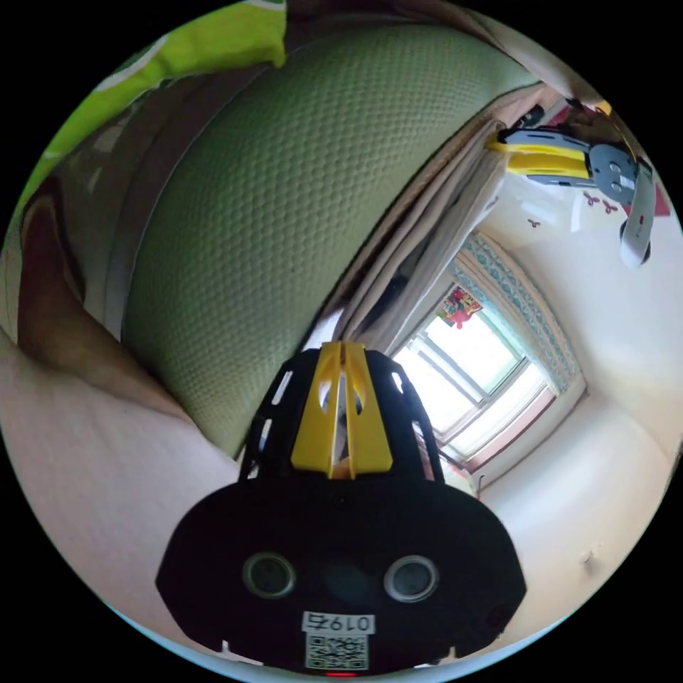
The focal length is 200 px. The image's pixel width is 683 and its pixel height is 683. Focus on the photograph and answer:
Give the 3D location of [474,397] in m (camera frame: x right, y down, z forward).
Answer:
(2.076, 0.792, 2.784)

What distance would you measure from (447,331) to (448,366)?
55.1cm

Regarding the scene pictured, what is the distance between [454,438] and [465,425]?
35.4cm

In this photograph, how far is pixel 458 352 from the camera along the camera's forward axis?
267.0cm

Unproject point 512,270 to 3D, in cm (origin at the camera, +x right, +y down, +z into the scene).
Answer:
(204.2, -94.5, 182.9)

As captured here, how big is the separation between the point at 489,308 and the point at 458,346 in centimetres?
72.1

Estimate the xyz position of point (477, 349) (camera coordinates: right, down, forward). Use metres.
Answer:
(1.949, 0.022, 2.577)

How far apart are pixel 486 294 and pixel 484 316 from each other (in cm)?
49.5

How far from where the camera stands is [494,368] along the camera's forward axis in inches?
101.66

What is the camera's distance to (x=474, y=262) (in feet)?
6.305

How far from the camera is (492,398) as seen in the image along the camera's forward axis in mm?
2622

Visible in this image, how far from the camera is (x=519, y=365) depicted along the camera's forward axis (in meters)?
2.322

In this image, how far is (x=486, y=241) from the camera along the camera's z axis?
180.7cm

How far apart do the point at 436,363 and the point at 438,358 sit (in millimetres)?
82

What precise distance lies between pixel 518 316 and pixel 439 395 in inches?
65.96

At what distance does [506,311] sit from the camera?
201.4cm

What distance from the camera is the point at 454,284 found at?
220.7 centimetres

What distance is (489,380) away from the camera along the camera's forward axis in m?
2.672
